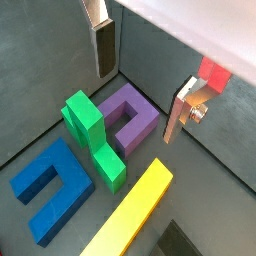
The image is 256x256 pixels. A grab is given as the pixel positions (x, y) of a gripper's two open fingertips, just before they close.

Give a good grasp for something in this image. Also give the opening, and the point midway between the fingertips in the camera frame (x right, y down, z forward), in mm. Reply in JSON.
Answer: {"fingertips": [[72, 141], [104, 114]], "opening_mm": 64, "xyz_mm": [-60, -2, 266]}

